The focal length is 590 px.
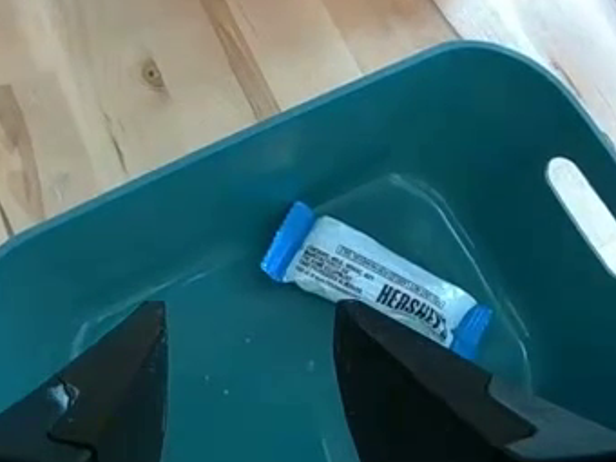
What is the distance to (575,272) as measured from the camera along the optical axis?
22.5 centimetres

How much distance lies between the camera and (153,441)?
84 millimetres

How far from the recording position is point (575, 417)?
72 millimetres

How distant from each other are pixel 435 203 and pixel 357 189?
3.4 centimetres

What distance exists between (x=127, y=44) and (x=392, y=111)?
0.13 metres

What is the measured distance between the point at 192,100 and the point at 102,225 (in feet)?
0.35

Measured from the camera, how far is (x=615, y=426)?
0.21 m

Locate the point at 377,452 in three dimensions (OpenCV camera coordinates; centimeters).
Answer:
(1.0, 3.3, 9.1)

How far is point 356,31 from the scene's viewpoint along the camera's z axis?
28.9 cm

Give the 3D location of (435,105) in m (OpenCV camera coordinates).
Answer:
(0.045, -0.045, 0.221)

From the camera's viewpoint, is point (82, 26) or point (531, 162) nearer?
point (531, 162)

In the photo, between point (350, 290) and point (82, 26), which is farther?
point (82, 26)

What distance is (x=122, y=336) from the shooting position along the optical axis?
0.272ft

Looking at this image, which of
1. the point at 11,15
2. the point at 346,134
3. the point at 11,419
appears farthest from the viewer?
the point at 11,15

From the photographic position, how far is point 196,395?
0.23 m

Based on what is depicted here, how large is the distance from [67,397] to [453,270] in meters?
0.21

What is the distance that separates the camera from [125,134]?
0.25 m

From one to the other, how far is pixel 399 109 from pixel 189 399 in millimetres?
133

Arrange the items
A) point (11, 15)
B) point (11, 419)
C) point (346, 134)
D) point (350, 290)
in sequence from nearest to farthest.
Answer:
point (11, 419) < point (346, 134) < point (350, 290) < point (11, 15)

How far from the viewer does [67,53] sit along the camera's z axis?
25.5cm

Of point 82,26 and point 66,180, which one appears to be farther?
point 82,26

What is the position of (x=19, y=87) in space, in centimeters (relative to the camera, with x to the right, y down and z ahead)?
(-12.9, -6.4, 24.6)

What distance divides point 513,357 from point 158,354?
19.7cm
